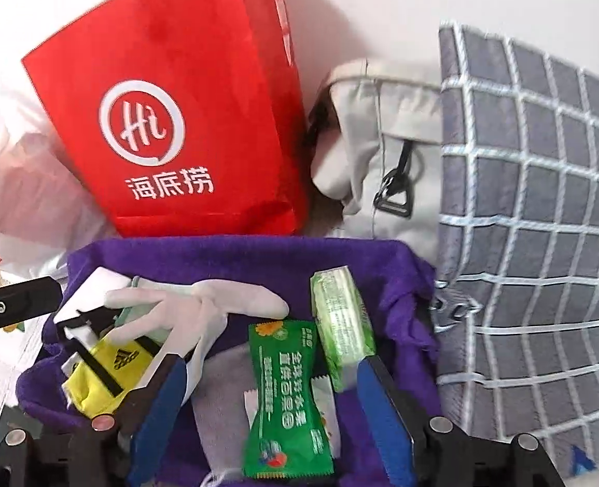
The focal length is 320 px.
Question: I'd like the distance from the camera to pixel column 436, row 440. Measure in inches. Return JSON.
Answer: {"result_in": 2.5}

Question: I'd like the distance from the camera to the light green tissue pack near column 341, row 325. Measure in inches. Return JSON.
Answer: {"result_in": 7.6}

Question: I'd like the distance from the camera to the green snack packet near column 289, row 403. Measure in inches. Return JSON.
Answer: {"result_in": 7.7}

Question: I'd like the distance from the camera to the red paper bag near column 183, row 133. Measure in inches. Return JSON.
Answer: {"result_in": 9.4}

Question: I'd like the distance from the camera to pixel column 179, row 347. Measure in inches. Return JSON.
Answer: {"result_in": 8.5}

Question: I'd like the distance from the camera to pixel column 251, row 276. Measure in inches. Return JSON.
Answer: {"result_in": 11.5}

